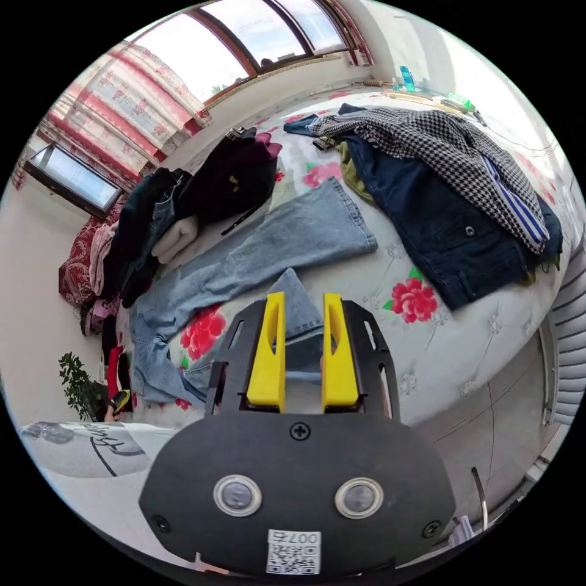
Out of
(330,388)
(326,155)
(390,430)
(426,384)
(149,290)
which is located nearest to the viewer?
(390,430)

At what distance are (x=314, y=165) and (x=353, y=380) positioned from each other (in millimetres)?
540

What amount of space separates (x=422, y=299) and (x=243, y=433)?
0.894 feet

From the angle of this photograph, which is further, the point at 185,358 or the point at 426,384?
the point at 185,358

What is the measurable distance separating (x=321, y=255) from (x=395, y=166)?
260 millimetres

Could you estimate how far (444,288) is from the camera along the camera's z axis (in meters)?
0.193

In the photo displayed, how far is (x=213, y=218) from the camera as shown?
46.1 cm

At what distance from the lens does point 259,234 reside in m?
0.361

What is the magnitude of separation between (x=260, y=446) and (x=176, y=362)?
0.476 m

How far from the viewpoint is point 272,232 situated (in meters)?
0.347

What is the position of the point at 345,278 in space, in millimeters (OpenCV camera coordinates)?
(82, -32, 272)

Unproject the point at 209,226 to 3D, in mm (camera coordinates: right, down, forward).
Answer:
(-285, -237, 501)

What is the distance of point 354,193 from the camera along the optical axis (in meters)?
0.318

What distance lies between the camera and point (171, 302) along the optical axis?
44.2cm

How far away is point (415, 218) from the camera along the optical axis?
227 millimetres

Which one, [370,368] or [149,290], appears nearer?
[370,368]

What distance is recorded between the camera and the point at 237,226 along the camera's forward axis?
0.434 m

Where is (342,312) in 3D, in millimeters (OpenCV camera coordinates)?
(27, 8, 97)

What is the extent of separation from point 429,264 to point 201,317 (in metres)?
0.475

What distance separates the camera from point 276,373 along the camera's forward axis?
0.224ft

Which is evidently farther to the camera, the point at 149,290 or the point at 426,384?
the point at 149,290

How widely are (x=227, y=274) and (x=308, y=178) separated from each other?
0.326 m

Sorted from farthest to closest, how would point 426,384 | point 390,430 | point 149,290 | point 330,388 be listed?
point 149,290 > point 426,384 > point 330,388 > point 390,430
